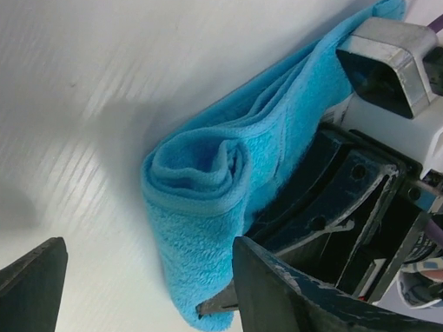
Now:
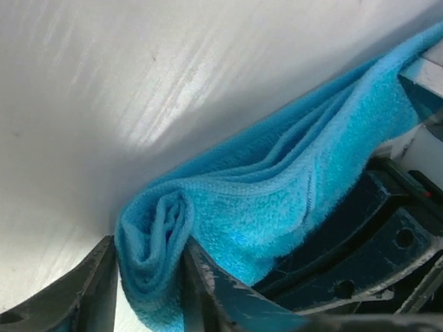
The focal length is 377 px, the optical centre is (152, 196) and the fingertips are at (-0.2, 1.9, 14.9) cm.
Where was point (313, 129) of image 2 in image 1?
[282, 88]
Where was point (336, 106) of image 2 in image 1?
[296, 72]
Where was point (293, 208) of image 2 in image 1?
[272, 153]
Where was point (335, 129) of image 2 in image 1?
[299, 86]
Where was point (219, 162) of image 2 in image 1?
[212, 121]
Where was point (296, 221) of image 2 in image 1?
[272, 169]
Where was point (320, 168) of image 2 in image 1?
[288, 122]
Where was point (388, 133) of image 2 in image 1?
[333, 98]
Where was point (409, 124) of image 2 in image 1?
[346, 93]
